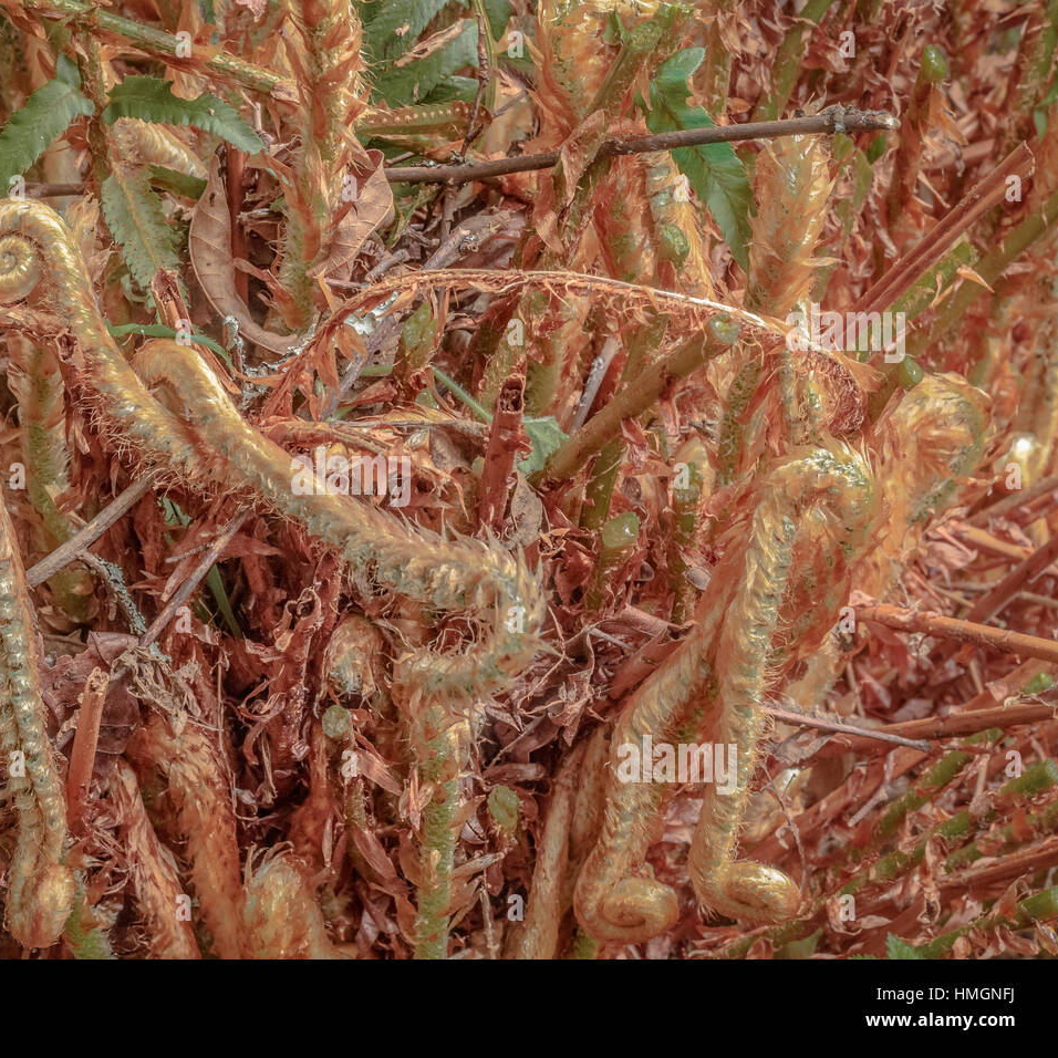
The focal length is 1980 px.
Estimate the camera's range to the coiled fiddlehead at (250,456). around 0.511 metres
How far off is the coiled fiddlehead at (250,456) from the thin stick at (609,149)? around 0.135 metres
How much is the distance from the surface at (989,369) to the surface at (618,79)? around 0.267 metres
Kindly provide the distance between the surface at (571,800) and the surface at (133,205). around 0.216 metres
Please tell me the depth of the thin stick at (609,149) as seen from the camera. around 0.548 metres
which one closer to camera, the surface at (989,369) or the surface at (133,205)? the surface at (133,205)
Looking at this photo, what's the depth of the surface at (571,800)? around 0.590 metres
